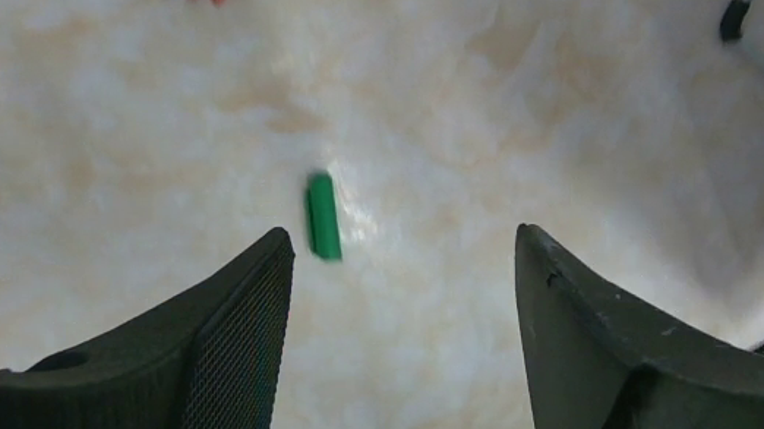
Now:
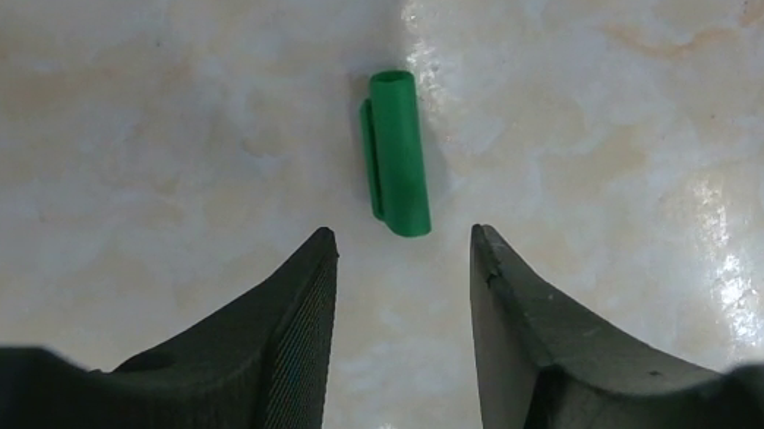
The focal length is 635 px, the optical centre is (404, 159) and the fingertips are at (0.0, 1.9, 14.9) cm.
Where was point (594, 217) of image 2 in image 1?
[435, 258]
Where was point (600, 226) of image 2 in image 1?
[438, 263]
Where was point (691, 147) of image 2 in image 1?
[483, 217]
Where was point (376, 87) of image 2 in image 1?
[313, 181]
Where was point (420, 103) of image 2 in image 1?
[335, 191]
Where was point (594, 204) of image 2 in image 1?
[434, 250]
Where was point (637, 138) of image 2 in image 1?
[453, 212]
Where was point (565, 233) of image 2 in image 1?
[419, 267]
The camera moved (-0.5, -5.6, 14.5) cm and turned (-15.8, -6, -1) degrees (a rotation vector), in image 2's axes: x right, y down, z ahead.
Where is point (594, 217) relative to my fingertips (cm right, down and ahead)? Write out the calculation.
Match in image 1: (435, 258)
Lens distortion: small
With the camera's turn undone = (435, 258) rotated by (15.8, 6, 1) degrees = (502, 83)
Disparity in y = 83 - 217 = -134 px
Pixels from centre = 83 - 159 = -76 px
Depth = (focal length · move down - pixels from centre · move ahead) / disparity = (635 · (-5.6) - (-76) · 14.5) / (-134) = (-3556 - (-1102)) / (-134) = -2454 / (-134) = 18.3 cm
Right of the camera = (x - centre x) · depth / focal length = (594 - 404) · 18.3 / 635 = 5.5 cm
Down from the camera = (y - centre y) · depth / focal length = (217 - 159) · 18.3 / 635 = 1.7 cm
From the fingertips = (right, down, depth) - fingertips = (5.5, 1.7, 18.3) - (0.0, 1.9, 14.9) = (5.5, -0.2, 3.4) cm
Between the fingers? no
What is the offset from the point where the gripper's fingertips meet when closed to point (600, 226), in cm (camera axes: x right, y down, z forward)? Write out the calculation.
Match in image 1: (438, 263)
Lens distortion: small
With the camera's turn undone = (438, 263) rotated by (15.8, 6, 1) degrees = (505, 88)
Disparity in y = 88 - 226 = -138 px
Pixels from centre = 88 - 159 = -71 px
Depth = (focal length · move down - pixels from centre · move ahead) / disparity = (635 · (-5.6) - (-71) · 14.5) / (-138) = (-3556 - (-1029.5)) / (-138) = -2526.5 / (-138) = 18.3 cm
Right of the camera = (x - centre x) · depth / focal length = (600 - 404) · 18.3 / 635 = 5.6 cm
Down from the camera = (y - centre y) · depth / focal length = (226 - 159) · 18.3 / 635 = 1.9 cm
From the fingertips = (right, down, depth) - fingertips = (5.6, 1.9, 18.3) - (0.0, 1.9, 14.9) = (5.6, 0.0, 3.4) cm
Between the fingers? no
